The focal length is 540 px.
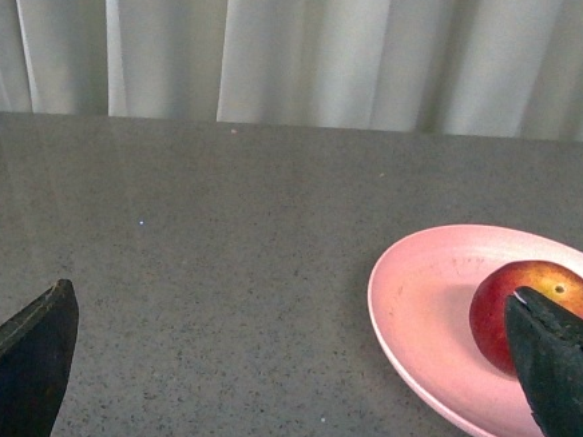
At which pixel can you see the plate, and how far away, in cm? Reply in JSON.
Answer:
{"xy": [413, 317], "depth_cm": 43.4}

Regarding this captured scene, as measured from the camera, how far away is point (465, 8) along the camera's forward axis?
2.123 ft

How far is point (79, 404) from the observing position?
347 mm

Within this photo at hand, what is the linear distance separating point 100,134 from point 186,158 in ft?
0.46

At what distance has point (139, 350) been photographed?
1.276 feet

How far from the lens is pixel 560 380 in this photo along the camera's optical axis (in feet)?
0.30

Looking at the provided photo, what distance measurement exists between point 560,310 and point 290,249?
409 millimetres

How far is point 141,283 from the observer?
447 mm

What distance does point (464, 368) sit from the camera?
398 mm

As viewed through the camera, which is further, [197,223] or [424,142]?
[424,142]

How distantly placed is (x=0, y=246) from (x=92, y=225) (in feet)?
0.28

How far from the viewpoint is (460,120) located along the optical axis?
725 millimetres

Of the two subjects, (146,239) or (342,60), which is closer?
(146,239)

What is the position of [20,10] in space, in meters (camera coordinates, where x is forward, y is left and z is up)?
(0.613, 0.333, 0.257)

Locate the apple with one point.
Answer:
(500, 296)

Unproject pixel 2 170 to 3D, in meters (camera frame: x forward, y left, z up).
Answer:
(0.594, 0.341, 0.056)

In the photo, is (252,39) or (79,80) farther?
(79,80)

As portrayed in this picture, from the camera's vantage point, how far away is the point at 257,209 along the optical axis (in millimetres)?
555

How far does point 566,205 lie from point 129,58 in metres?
0.54
